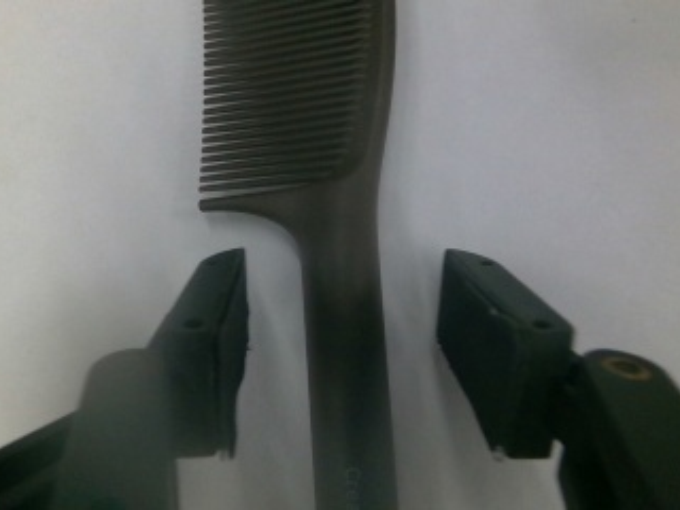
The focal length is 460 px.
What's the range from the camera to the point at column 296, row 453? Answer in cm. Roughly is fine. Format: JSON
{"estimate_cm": 12}
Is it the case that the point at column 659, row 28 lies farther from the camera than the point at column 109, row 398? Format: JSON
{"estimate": true}
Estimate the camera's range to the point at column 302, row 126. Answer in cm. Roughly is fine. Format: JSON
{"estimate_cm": 10}
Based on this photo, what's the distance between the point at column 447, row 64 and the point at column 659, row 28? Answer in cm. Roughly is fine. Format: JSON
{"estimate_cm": 5}
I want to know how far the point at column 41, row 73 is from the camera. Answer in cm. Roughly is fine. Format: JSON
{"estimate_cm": 13}
